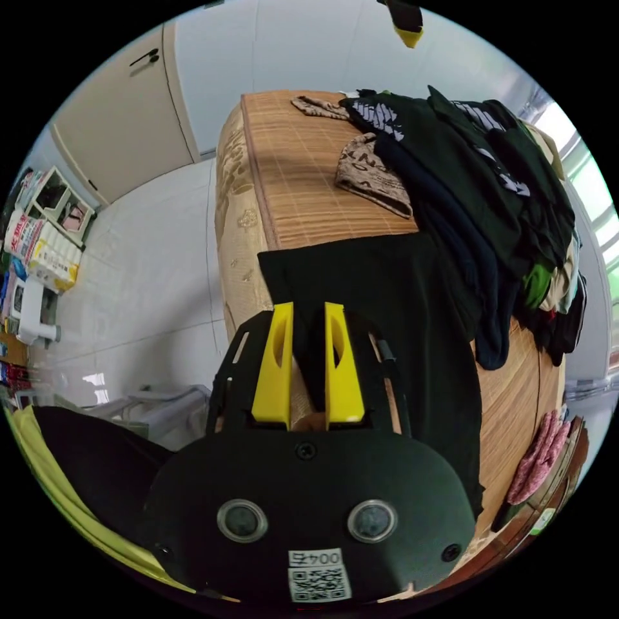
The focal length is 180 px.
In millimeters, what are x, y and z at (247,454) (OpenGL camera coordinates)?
(-18, -42, -43)

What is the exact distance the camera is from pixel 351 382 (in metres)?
0.071

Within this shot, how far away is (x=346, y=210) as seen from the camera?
218 millimetres

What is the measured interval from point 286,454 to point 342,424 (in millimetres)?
25

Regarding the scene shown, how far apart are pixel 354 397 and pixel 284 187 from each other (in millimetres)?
257

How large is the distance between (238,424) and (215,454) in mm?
15

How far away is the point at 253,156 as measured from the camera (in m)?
0.217

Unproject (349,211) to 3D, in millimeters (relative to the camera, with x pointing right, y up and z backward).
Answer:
(59, 141, -219)

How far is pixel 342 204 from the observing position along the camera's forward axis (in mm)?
219

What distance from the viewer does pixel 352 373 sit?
0.074 metres

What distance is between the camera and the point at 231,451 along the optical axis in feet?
0.142

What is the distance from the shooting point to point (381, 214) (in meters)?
0.232

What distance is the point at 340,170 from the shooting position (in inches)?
8.91

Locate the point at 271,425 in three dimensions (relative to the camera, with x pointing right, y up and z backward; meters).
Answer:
(-0.013, -0.042, -0.059)

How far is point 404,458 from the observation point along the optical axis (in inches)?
1.56

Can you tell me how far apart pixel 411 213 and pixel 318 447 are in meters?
0.330

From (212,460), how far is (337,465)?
38 mm
